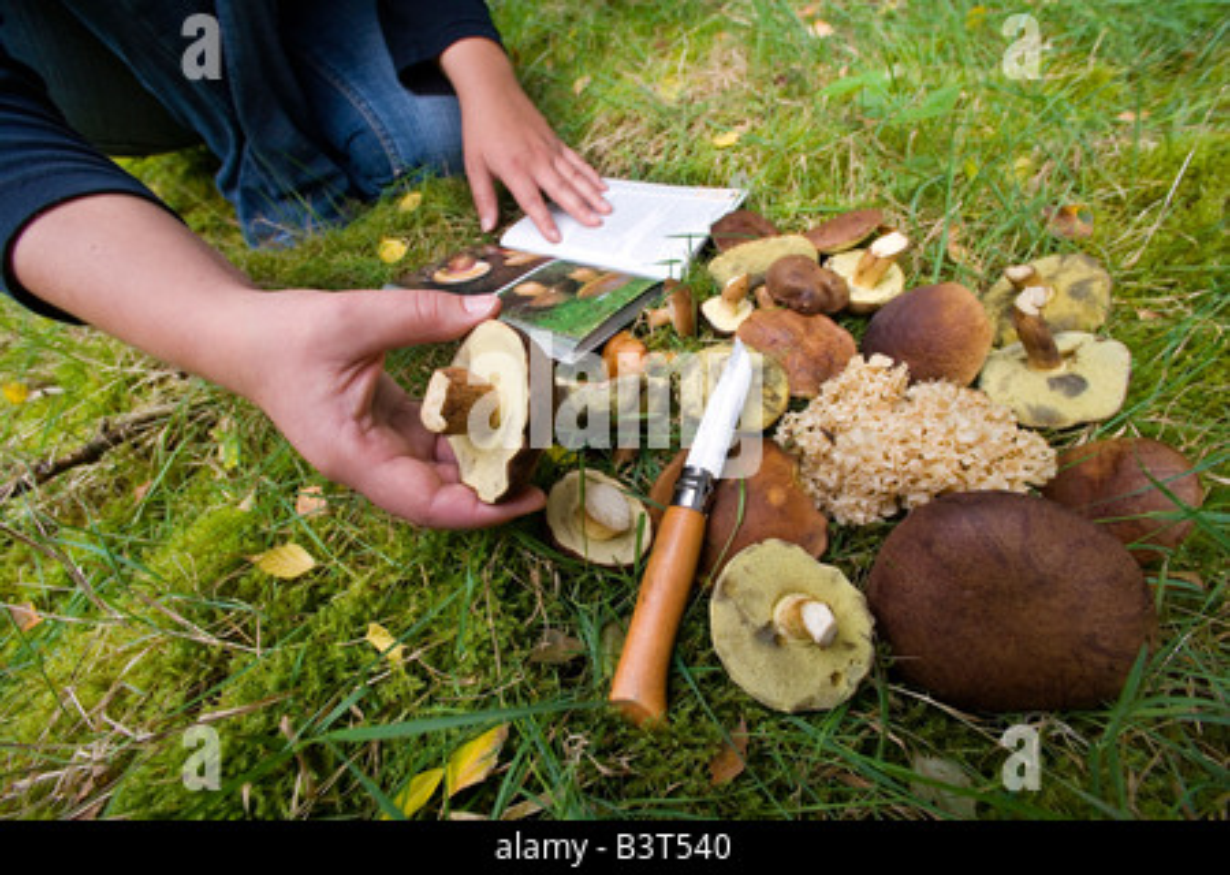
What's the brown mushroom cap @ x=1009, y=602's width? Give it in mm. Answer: Somewhere near 130 mm.
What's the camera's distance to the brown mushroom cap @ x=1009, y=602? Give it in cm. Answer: Roughly 30.7 cm from the viewpoint.
